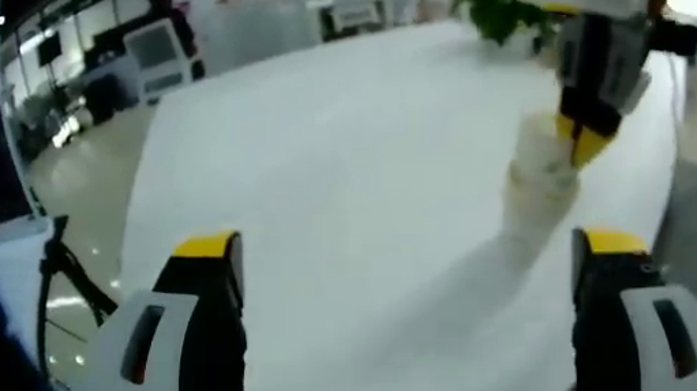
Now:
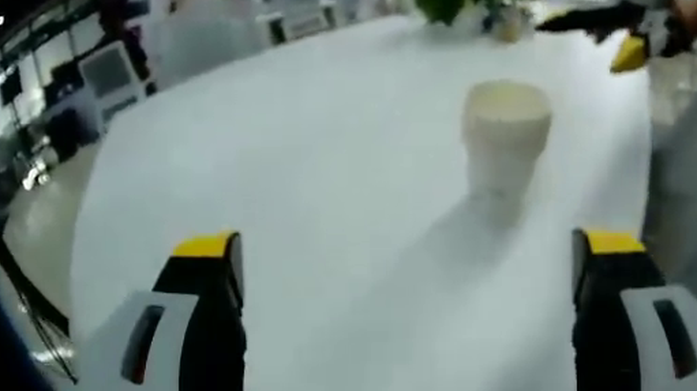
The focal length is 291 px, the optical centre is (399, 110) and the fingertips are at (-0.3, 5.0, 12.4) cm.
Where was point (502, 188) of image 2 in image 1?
[531, 234]
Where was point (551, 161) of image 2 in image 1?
[578, 200]
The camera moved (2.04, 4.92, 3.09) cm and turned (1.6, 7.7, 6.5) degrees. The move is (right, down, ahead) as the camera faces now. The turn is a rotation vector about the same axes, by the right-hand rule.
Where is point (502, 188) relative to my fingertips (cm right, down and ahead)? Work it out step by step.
Same point in image 1: (531, 234)
Lens distortion: too large to triangulate
Depth by eye ≈ 22.0 cm
Right of the camera ≈ 8.3 cm
Down from the camera ≈ 6.3 cm
From the fingertips = (right, down, depth) - fingertips = (8.3, 6.3, 22.0) - (-0.3, 5.0, 12.4) = (8.6, 1.3, 9.6) cm
If I closed now, would that point be between the fingertips? no
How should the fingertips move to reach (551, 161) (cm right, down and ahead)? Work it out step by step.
Same point in image 1: (578, 200)
Lens distortion: too large to triangulate
Depth by eye ≈ 30.9 cm
Right of the camera ≈ 18.1 cm
Down from the camera ≈ 6.0 cm
From the fingertips = (right, down, depth) - fingertips = (18.1, 6.0, 30.9) - (-0.3, 5.0, 12.4) = (18.4, 1.0, 18.5) cm
If I closed now, would that point be between the fingertips? no
